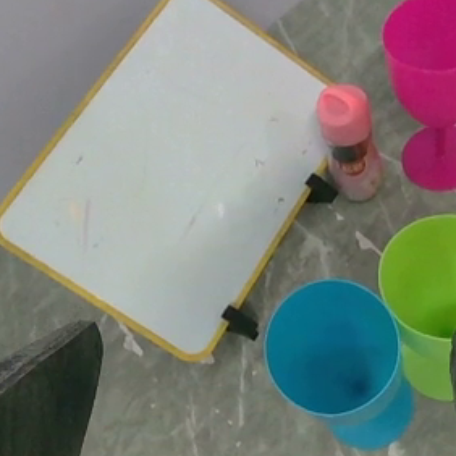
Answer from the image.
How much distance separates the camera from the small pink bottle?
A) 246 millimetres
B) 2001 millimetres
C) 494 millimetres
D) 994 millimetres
C)

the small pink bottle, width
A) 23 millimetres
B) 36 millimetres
B)

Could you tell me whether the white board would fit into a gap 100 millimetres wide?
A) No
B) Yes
A)

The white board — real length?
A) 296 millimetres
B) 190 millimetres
A)

